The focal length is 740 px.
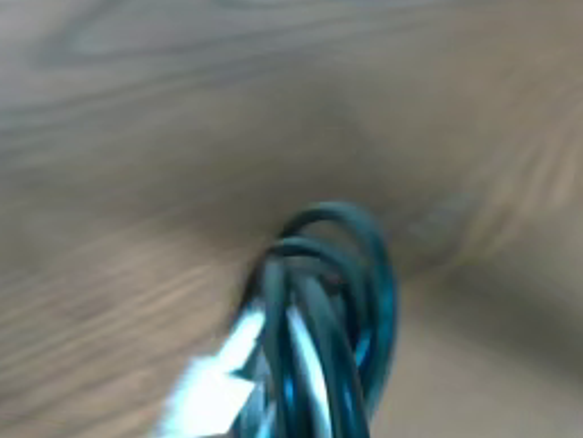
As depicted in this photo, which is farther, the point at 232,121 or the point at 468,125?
the point at 468,125

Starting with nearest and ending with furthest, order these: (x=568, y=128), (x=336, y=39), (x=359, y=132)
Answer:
(x=359, y=132)
(x=336, y=39)
(x=568, y=128)

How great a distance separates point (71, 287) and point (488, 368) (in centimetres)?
26.9

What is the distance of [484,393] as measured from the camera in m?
0.471

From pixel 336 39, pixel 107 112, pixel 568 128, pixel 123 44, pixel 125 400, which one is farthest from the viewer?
pixel 568 128

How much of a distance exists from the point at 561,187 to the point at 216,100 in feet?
0.988

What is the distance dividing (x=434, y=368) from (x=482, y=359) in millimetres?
41

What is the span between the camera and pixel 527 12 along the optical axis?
710 millimetres

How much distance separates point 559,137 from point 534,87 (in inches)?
2.09

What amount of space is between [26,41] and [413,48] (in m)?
0.301

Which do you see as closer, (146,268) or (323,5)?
(146,268)

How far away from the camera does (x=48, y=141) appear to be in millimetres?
428

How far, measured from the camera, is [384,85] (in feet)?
1.870

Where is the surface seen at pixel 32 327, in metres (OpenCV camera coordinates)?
(-0.127, 0.054, 0.377)

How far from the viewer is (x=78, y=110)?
447mm

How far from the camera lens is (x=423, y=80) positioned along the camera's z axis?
0.593 metres

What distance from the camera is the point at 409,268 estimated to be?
494mm

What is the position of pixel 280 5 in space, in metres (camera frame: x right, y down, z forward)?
(-0.007, -0.160, 0.563)

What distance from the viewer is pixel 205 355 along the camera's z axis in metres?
0.406

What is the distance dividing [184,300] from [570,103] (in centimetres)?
43.4

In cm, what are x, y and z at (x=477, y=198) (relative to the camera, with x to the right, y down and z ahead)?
(14.3, -1.6, 55.4)

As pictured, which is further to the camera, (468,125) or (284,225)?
(468,125)

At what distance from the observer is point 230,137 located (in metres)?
0.484
